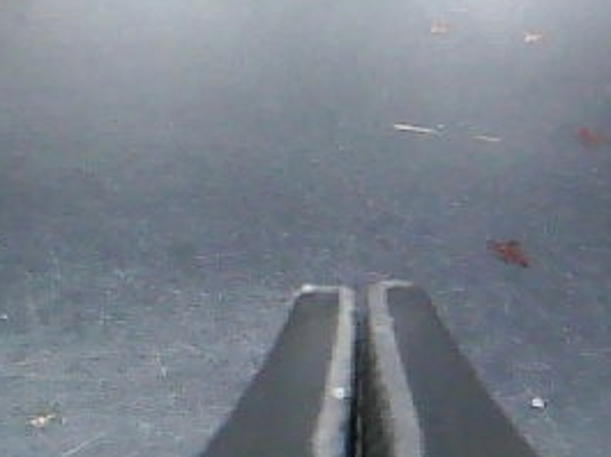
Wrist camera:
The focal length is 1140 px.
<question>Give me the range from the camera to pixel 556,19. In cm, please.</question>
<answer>59.1 centimetres.</answer>
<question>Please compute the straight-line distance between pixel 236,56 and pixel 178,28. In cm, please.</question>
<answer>3.6 centimetres.</answer>
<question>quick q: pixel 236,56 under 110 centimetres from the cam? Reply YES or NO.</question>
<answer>YES.</answer>
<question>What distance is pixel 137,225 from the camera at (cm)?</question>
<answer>45.5 centimetres.</answer>
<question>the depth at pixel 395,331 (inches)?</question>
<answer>4.2 inches.</answer>
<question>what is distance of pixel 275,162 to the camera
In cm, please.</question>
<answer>48.9 centimetres.</answer>
